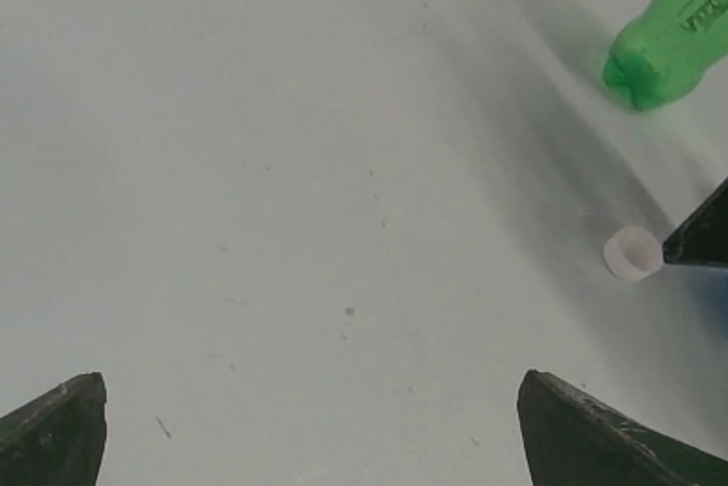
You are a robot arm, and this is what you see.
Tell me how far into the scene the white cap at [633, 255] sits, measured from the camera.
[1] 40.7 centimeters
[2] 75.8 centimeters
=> [1] 40.7 centimeters
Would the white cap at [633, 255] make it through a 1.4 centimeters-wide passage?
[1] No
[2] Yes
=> [1] No
